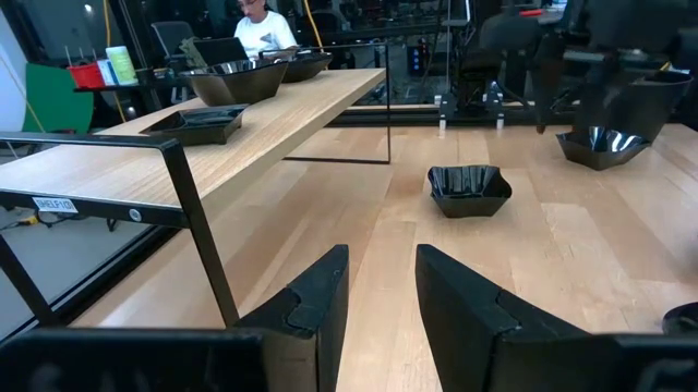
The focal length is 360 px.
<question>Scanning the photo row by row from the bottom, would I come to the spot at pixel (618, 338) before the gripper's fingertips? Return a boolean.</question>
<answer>true</answer>
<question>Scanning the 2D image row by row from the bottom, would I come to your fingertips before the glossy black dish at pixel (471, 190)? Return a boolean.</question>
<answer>true</answer>
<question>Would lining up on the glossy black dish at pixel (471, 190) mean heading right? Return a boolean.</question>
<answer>true</answer>
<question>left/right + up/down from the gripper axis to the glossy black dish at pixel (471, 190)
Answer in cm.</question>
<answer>right by 12.9cm, then down by 7.6cm</answer>
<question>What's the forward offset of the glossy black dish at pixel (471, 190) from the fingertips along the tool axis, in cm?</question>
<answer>approximately 29.9cm</answer>
